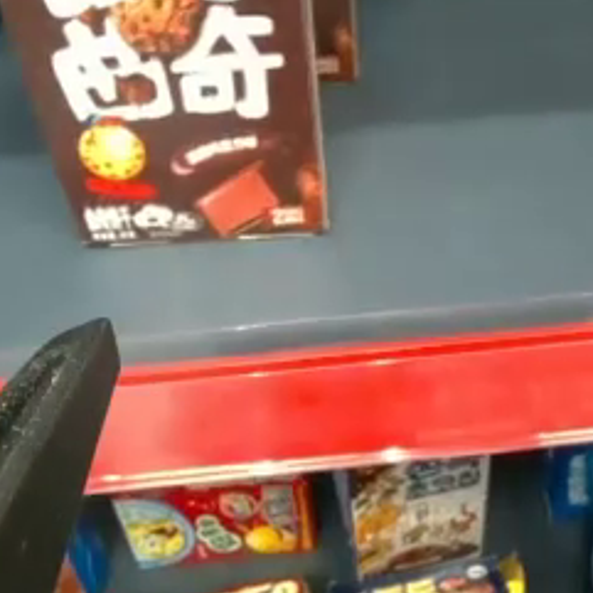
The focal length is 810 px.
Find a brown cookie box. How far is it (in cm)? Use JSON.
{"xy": [171, 79], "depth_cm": 24.9}
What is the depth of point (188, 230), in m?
0.282
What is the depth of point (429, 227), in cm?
28.9
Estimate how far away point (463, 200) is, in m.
0.298
